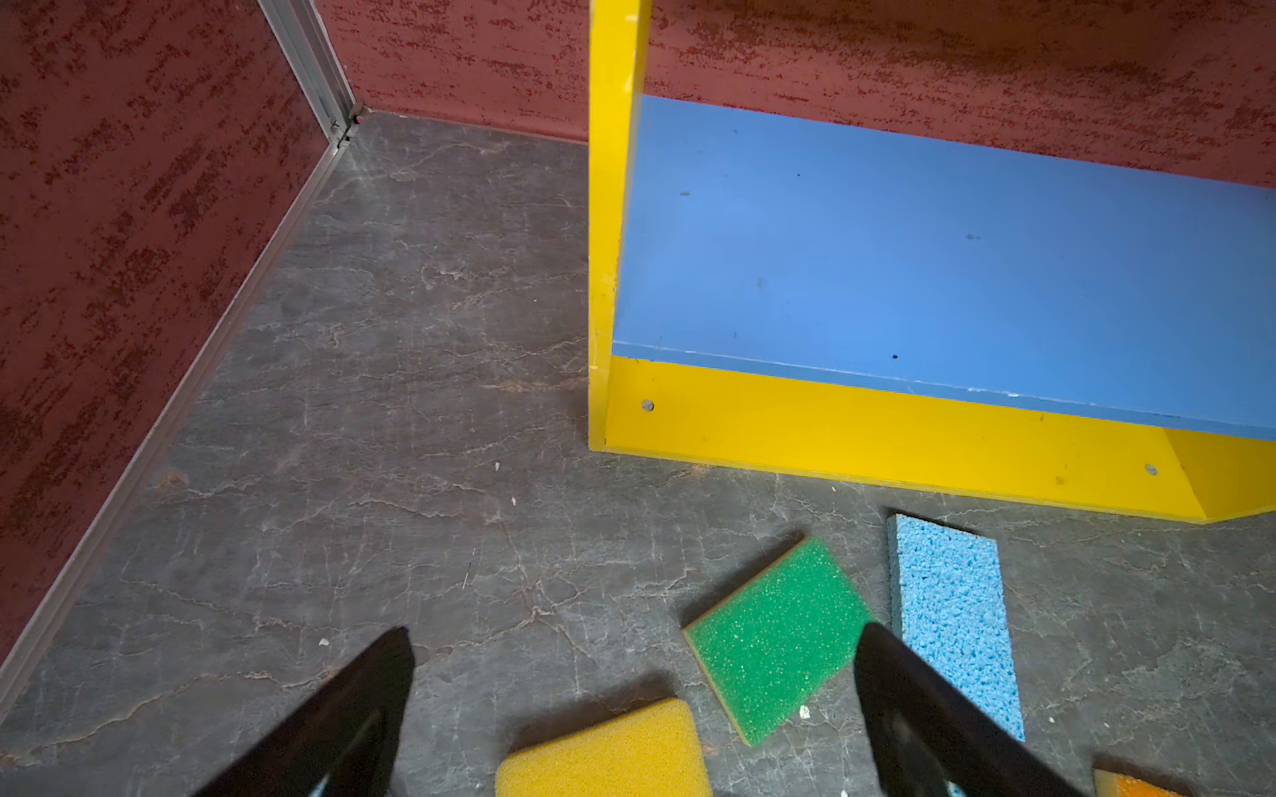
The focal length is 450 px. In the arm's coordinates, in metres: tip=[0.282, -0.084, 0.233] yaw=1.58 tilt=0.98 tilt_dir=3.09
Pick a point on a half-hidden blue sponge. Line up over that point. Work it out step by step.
Half-hidden blue sponge: at (946, 562)
Where the gripper would land: (599, 662)
Error right in the image ≈ 0.248 m
Error up in the image ≈ 0.057 m
Image right, in the arm's axes = (cos(yaw), sin(yaw)) = (cos(1.58), sin(1.58)) = (-0.009, 1.000)
Image up, in the arm's axes = (-sin(yaw), cos(yaw)) = (-1.000, -0.009)
Move = error right × image right + error up × image up = 0.248 × (-0.009, 1.000) + 0.057 × (-1.000, -0.009) = (-0.059, 0.247) m
New position = tip + move = (0.282, -0.084) + (-0.059, 0.247) = (0.223, 0.163) m
Length of the move = √((-0.059)² + 0.247²) = 0.254 m
Lined up already (within 0.02 m)? 0.254 ≥ 0.02, so no
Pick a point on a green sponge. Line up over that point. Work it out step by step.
Green sponge: at (777, 637)
Where the gripper would land: (599, 662)
Error right in the image ≈ 0.113 m
Error up in the image ≈ 0.012 m
Image right, in the arm's axes = (cos(yaw), sin(yaw)) = (cos(1.58), sin(1.58)) = (-0.009, 1.000)
Image up, in the arm's axes = (-sin(yaw), cos(yaw)) = (-1.000, -0.009)
Move = error right × image right + error up × image up = 0.113 × (-0.009, 1.000) + 0.012 × (-1.000, -0.009) = (-0.013, 0.113) m
New position = tip + move = (0.282, -0.084) + (-0.013, 0.113) = (0.269, 0.029) m
Length of the move = √((-0.013)² + 0.113²) = 0.114 m
Lined up already (within 0.02 m)? 0.114 ≥ 0.02, so no
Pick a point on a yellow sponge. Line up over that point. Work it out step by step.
Yellow sponge: at (635, 756)
Where the gripper would land: (599, 662)
Error right in the image ≈ 0.021 m
Error up in the image ≈ -0.043 m
Image right, in the arm's axes = (cos(yaw), sin(yaw)) = (cos(1.58), sin(1.58)) = (-0.009, 1.000)
Image up, in the arm's axes = (-sin(yaw), cos(yaw)) = (-1.000, -0.009)
Move = error right × image right + error up × image up = 0.021 × (-0.009, 1.000) + (-0.043) × (-1.000, -0.009) = (0.043, 0.021) m
New position = tip + move = (0.282, -0.084) + (0.043, 0.021) = (0.325, -0.063) m
Length of the move = √(0.043² + 0.021²) = 0.048 m
Lined up already (within 0.02 m)? 0.048 ≥ 0.02, so no
